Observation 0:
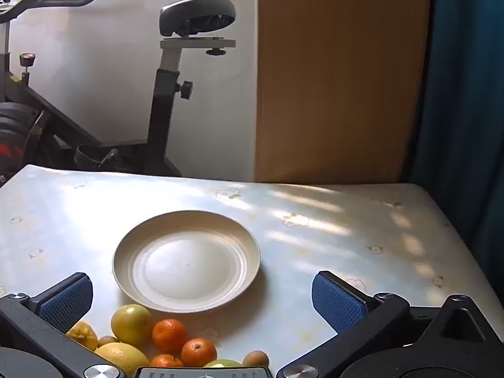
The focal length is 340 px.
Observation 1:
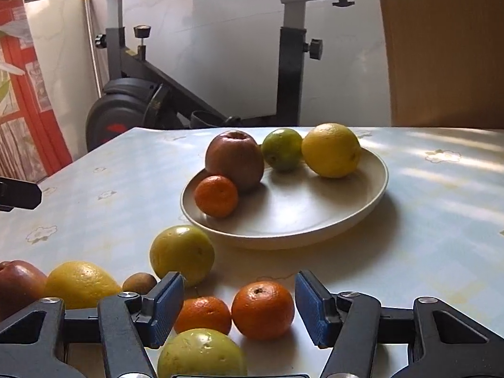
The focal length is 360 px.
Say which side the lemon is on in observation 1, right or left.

Right

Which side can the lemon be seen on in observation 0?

Left

